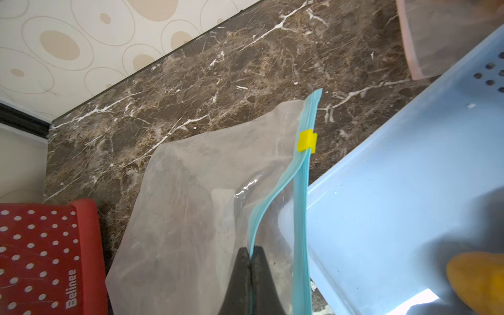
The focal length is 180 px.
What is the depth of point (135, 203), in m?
0.319
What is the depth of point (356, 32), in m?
0.330
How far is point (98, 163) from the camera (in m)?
0.371
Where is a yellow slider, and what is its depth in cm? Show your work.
Location: (307, 140)
Edges: (306, 149), (309, 129)
Size in the image = √((309 − 306)² + (149 − 129)²) = 20 px
Physical size ≈ 1.4 cm
Distance from the camera = focal length × physical size ÷ size in the image = 180 × 1.4 ÷ 20 = 12.6 cm
